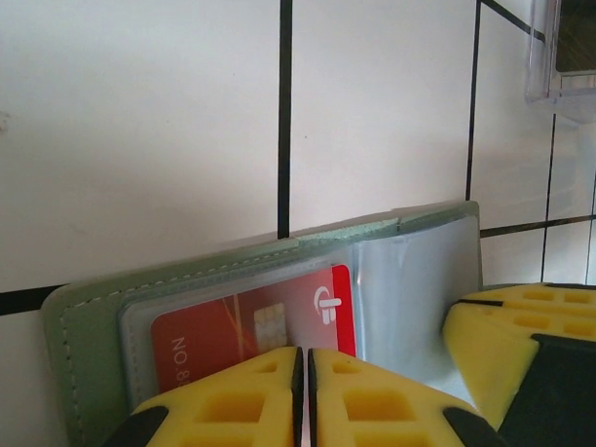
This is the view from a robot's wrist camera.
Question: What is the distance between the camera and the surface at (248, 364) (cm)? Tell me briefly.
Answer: Around 8.0cm.

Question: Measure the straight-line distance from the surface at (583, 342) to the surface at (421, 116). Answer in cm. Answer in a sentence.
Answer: I get 8.6cm.

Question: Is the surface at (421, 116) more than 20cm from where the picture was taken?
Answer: No

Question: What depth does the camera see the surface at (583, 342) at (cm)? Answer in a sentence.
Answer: The camera is 10.5cm from the surface at (583, 342).

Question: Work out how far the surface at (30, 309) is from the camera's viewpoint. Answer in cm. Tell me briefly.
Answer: 6.8cm or so.

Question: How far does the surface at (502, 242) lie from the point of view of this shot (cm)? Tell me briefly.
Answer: Maybe 19.1cm.

